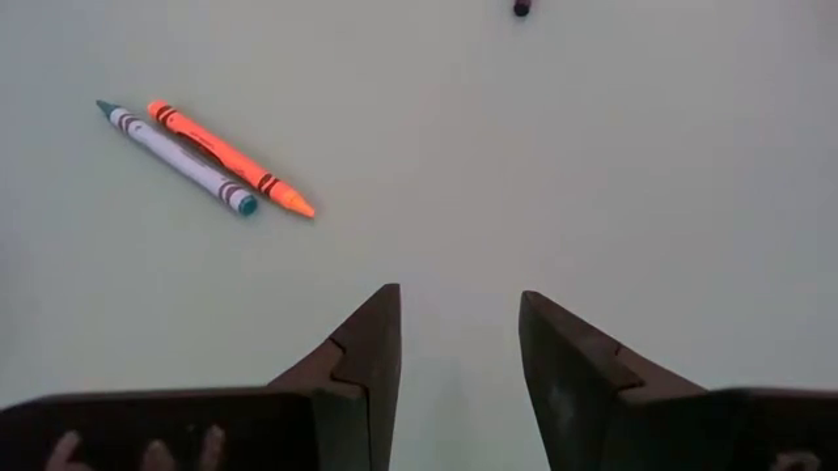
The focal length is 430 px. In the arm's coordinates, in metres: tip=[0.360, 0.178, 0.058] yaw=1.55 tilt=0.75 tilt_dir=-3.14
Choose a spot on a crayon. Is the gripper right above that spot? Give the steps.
Crayon: at (219, 151)
Going straight down, the gripper lands at: (456, 341)
Gap right in the picture ≈ -0.099 m
Gap up in the picture ≈ 0.077 m
Picture right, in the arm's axes = (cos(yaw), sin(yaw)) = (cos(1.55), sin(1.55)) = (0.021, 1.000)
Picture up, in the arm's axes = (-sin(yaw), cos(yaw)) = (-1.000, 0.021)
Move = gap right × picture right + gap up × picture up = -0.099 × (0.021, 1.000) + 0.077 × (-1.000, 0.021) = (-0.079, -0.097) m
Goal = tip + move = (0.360, 0.178) + (-0.079, -0.097) = (0.281, 0.081) m
Length of the move = √((-0.079)² + (-0.097)²) = 0.125 m
Lined up (within 0.02 m)? 0.125 ≥ 0.02, so no
